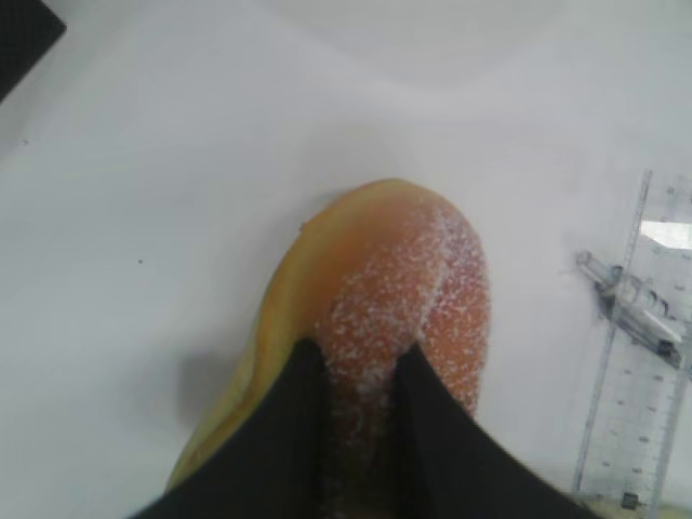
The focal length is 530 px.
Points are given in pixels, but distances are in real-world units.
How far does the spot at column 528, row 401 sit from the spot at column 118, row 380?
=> About 5.1 inches.
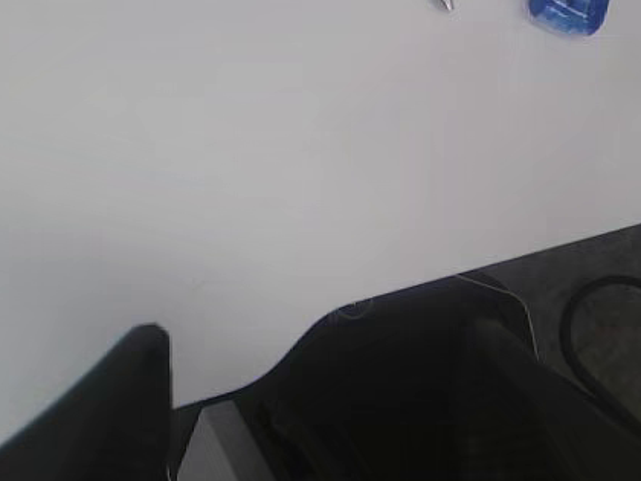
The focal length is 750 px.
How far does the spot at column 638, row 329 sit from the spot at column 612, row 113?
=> About 41.5 inches.
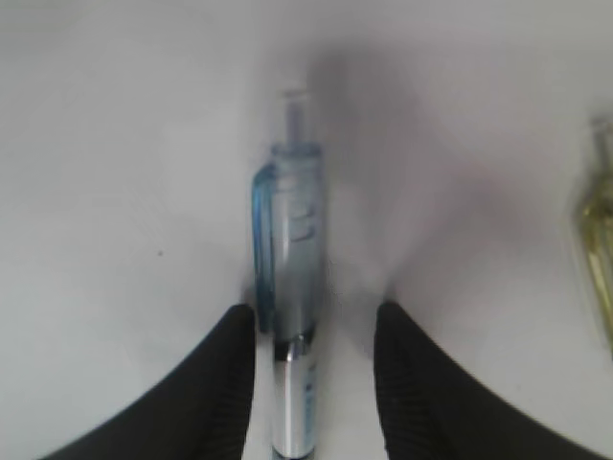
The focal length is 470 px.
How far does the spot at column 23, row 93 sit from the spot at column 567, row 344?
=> About 5.5 inches.
